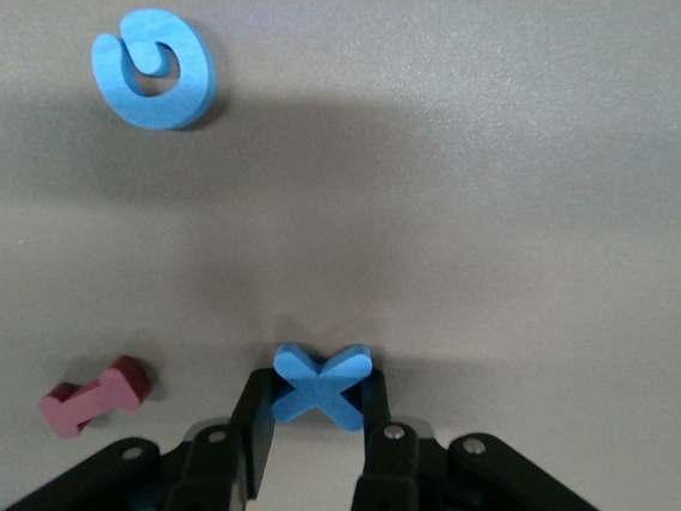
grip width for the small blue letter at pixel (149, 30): 3.2 cm.
